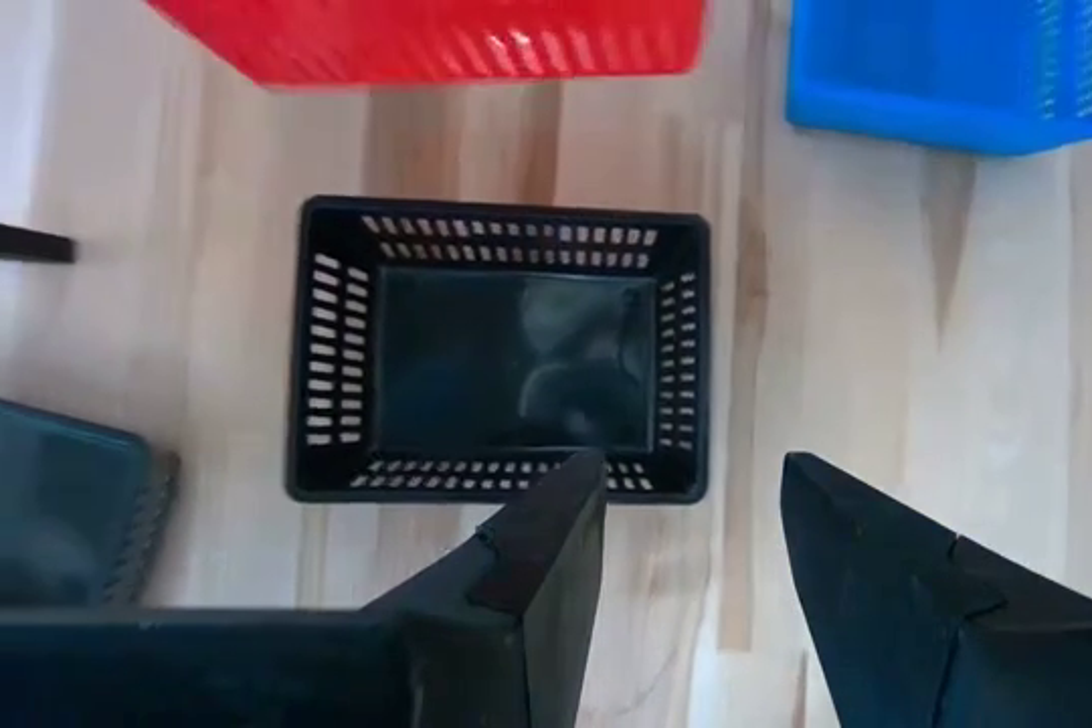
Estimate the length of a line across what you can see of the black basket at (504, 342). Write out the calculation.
Actual size: about 15.6 cm
Edge pixels: (293, 348), (707, 362)
Size in the image = sqrt((707 - 293)^2 + (362 - 348)^2) = 414 px
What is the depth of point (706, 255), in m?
0.261
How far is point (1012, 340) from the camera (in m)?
0.341
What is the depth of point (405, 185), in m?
0.303
